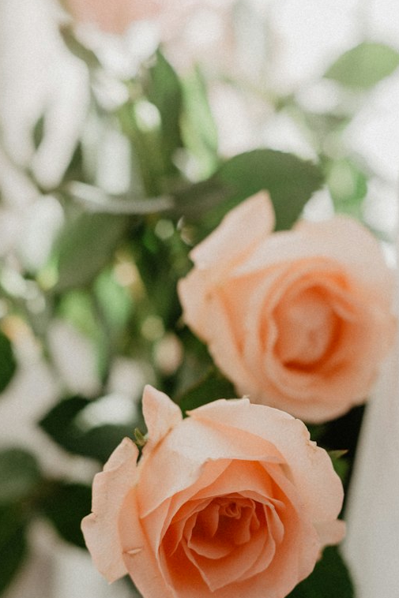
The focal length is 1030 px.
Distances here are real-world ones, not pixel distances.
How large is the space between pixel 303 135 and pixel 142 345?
15 centimetres

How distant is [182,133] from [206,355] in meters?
0.12

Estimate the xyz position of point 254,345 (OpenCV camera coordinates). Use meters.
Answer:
(0.02, 0.02, 0.38)

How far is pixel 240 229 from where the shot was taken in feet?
1.28

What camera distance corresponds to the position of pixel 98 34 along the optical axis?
0.63m

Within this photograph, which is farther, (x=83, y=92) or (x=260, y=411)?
(x=83, y=92)

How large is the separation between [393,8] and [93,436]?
436 mm

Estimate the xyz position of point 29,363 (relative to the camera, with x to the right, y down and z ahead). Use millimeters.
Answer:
(-145, 55, 883)

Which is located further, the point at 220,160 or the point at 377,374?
the point at 220,160

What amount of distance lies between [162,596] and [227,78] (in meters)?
0.37

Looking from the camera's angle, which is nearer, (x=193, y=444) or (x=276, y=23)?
(x=193, y=444)

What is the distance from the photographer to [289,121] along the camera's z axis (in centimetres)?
70

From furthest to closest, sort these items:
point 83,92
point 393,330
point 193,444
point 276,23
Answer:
point 83,92 > point 276,23 > point 393,330 > point 193,444

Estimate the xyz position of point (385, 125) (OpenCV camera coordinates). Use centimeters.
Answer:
(14, -13, 79)

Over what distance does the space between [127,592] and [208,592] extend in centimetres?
32

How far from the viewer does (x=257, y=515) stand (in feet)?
1.00

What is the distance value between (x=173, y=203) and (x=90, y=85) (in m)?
0.12

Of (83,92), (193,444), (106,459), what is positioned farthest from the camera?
(83,92)

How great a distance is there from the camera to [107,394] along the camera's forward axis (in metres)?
0.55

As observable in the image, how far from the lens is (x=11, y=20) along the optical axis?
966 millimetres

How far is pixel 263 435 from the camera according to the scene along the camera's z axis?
0.96 ft

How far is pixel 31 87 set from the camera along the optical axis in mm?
1003

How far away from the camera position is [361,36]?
23.1 inches
